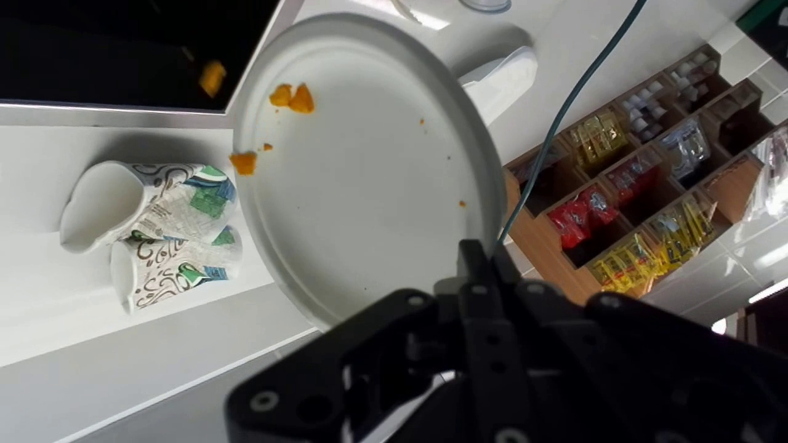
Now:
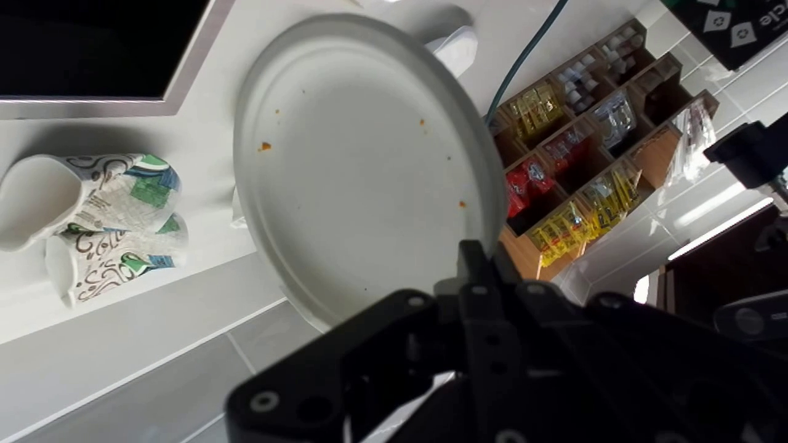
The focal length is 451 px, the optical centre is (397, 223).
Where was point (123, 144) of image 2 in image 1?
[186, 155]
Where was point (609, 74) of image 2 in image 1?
[678, 101]
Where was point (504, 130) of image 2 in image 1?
[563, 157]
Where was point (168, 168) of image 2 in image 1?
[226, 180]
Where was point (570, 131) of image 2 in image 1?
[635, 160]
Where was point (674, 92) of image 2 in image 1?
[753, 121]
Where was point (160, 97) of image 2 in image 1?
[222, 110]
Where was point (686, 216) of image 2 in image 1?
[768, 256]
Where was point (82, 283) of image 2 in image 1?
[141, 290]
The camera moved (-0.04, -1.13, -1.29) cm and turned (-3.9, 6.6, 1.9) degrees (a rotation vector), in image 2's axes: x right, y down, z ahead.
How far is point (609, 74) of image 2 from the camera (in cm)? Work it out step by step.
Same point in image 1: (678, 101)
Lens distortion: small
Without the rotation = (678, 101) rotated by (3.9, -6.6, -1.9) degrees = (611, 68)
Parallax in y = 68 − 74 = -6 px, too small to triangulate
Depth by eye ≈ 117.0 cm
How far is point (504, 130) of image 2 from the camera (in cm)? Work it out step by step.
Same point in image 1: (563, 157)
Lens distortion: small
Without the rotation = (563, 157) rotated by (3.9, -6.6, -1.9) degrees = (505, 124)
Parallax in y = 124 − 130 = -6 px, too small to triangulate
Depth by eye ≈ 106.0 cm
